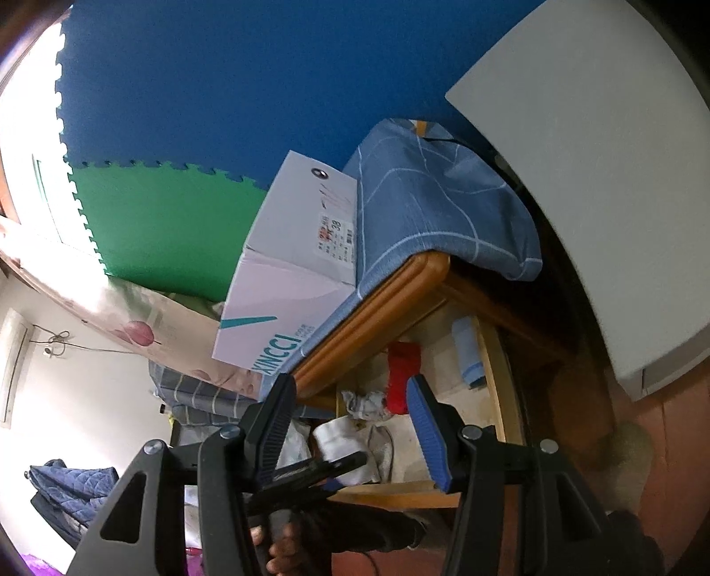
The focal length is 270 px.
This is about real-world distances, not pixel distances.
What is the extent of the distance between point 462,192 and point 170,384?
141.9 centimetres

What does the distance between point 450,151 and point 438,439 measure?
1.406 ft

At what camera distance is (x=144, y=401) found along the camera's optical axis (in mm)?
1300

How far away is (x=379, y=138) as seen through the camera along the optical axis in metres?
0.374

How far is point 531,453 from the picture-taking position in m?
0.068

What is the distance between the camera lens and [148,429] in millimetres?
1240

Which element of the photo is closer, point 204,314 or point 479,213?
point 479,213

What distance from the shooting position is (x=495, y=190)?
282mm

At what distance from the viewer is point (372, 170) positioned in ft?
1.125

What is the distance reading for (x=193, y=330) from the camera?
886 millimetres

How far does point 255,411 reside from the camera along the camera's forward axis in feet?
0.294

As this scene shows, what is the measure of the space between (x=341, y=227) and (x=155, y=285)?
984mm

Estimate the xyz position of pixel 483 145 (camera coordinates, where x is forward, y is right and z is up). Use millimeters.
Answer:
(467, 289, 351)

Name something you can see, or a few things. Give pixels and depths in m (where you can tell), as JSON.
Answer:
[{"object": "white shoe box", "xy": [289, 284], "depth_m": 0.259}, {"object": "white roll", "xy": [340, 443]}, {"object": "white panel", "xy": [599, 177]}, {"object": "drawer", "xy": [497, 368], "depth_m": 0.272}, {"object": "blue checked cloth", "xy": [444, 213], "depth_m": 0.215}]

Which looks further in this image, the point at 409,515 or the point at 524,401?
the point at 409,515

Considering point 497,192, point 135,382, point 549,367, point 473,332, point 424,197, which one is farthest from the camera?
point 135,382

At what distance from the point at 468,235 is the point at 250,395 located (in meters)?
0.967

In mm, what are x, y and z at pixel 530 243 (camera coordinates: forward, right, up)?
(232, 187, 66)
